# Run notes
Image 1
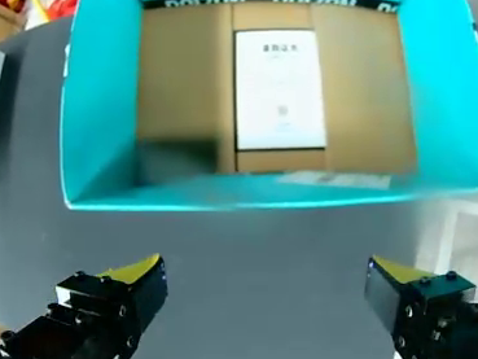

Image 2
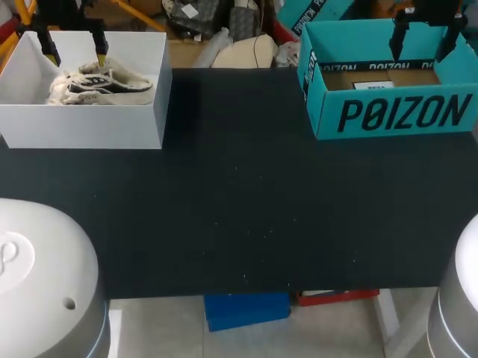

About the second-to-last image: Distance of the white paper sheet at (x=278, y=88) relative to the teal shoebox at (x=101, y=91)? About 0.218 metres.
